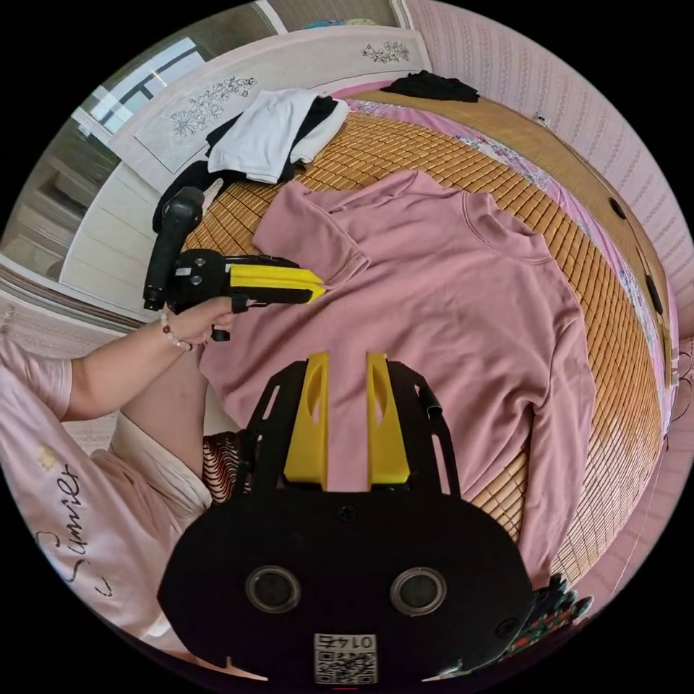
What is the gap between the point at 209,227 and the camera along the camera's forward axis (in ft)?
1.469

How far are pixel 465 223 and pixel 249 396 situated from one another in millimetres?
521

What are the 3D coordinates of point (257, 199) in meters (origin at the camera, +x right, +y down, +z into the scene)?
(-0.243, -0.412, 0.418)

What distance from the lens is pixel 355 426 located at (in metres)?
0.285

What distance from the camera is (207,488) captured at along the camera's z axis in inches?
13.10

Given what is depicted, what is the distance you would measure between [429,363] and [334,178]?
1.550 feet

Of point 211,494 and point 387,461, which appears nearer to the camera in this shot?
point 387,461

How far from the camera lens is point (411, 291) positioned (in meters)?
0.310

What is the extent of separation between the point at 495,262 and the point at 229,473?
716 mm

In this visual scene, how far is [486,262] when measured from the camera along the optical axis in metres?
0.292

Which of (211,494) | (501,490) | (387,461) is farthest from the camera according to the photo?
(211,494)

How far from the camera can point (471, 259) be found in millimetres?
299

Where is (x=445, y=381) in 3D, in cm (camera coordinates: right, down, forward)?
(13.9, 3.9, 26.8)

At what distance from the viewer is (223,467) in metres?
0.380

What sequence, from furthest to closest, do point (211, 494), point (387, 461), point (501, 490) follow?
point (211, 494)
point (501, 490)
point (387, 461)

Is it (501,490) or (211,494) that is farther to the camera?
(211,494)

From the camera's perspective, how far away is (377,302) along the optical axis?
1.033 ft

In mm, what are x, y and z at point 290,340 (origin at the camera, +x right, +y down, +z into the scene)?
(-96, -22, 330)

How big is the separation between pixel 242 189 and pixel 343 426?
70.4 centimetres

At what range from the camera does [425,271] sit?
311mm

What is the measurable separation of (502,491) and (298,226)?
23.99 inches

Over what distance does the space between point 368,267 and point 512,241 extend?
0.278 meters
